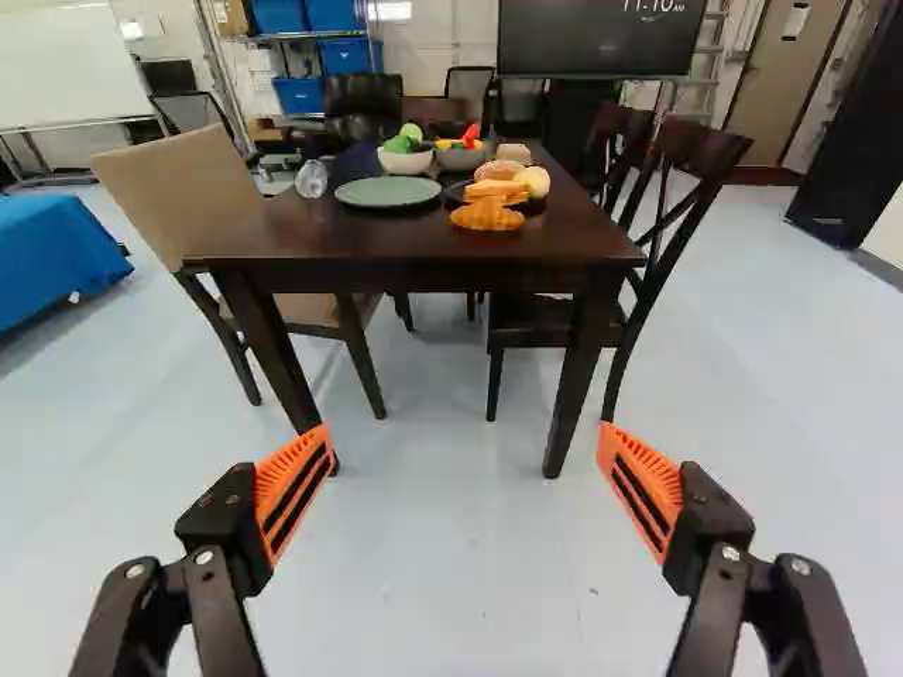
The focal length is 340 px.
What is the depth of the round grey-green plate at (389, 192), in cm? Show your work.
Physical size ≈ 24.1 cm
Endpoints: (335, 192), (439, 192)
Size in the image = 439 − 335 = 104 px
Depth = focal length × physical size ÷ size in the image = 340 × 24.1 ÷ 104 = 78.8 cm
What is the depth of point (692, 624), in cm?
8.5
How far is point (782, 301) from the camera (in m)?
1.77
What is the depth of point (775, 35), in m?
3.43
